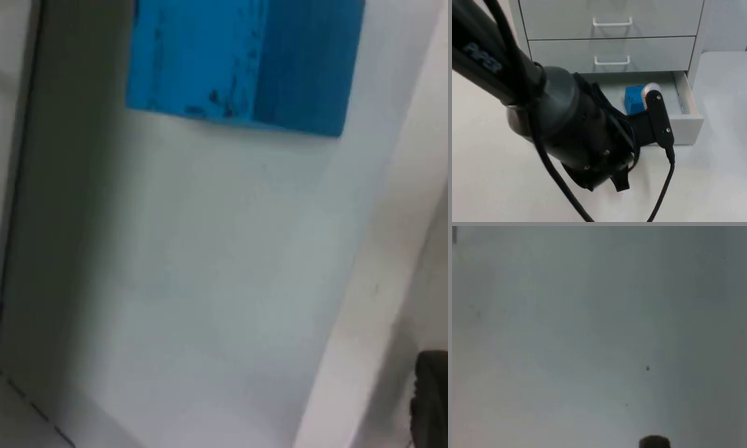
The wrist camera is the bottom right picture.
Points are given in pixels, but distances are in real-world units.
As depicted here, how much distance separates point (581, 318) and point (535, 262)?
0.149ft

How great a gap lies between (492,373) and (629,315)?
95 mm

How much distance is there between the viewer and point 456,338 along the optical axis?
12.80 inches

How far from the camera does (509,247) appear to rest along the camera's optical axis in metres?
0.322

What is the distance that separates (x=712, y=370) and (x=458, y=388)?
0.161 meters

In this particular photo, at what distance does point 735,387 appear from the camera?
0.309 metres

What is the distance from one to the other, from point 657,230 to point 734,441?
0.142 m

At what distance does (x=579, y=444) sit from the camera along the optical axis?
0.318 m

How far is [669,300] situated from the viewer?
31.2cm

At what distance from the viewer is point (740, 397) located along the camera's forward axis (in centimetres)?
30.9

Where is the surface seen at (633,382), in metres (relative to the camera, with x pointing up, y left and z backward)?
(-0.029, -0.021, -0.315)

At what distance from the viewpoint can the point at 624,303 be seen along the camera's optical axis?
31.5 cm

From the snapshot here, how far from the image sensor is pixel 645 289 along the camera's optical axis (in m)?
0.314

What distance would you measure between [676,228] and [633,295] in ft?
0.164

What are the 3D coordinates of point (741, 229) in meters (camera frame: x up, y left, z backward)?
(0.067, -0.089, -0.308)

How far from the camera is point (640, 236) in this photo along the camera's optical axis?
31.4 centimetres

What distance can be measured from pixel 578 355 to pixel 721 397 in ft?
0.310

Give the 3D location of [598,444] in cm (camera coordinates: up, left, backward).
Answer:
(-6.8, 0.0, -31.7)
